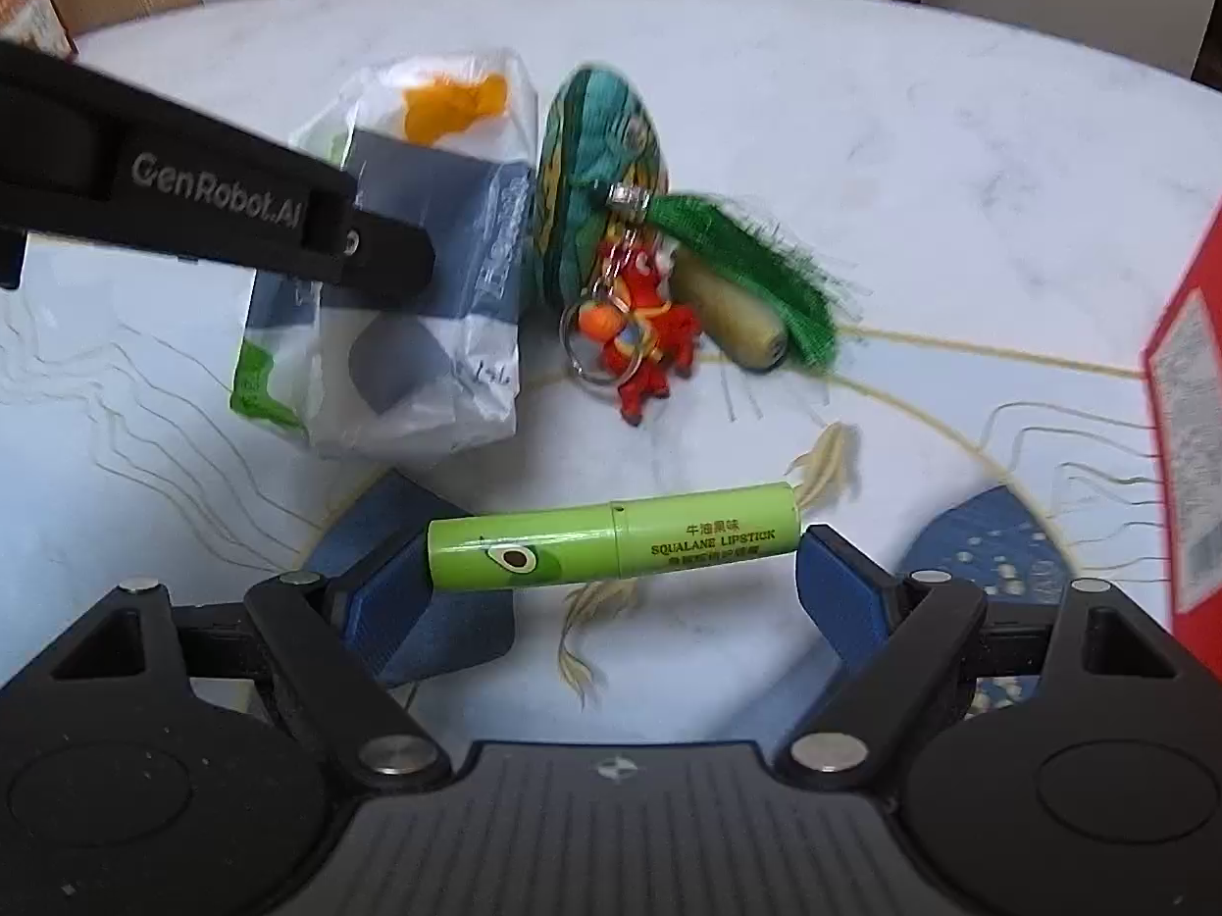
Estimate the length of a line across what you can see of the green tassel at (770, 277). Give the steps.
Physical size ~ 7.0 cm
Endpoints: (676, 194), (836, 335)
Size in the image = sqrt((836 - 676)**2 + (335 - 194)**2) = 213 px
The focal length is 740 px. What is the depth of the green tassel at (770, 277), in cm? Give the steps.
Distance from the camera = focal length * physical size / size in the image = 740 * 7.0 / 213 = 24.3 cm
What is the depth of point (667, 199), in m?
0.22
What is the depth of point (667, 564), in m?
0.14
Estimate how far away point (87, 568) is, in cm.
20.1
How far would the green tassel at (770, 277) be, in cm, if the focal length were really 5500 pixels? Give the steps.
Distance from the camera = focal length * physical size / size in the image = 5500 * 7.0 / 213 = 180.8 cm
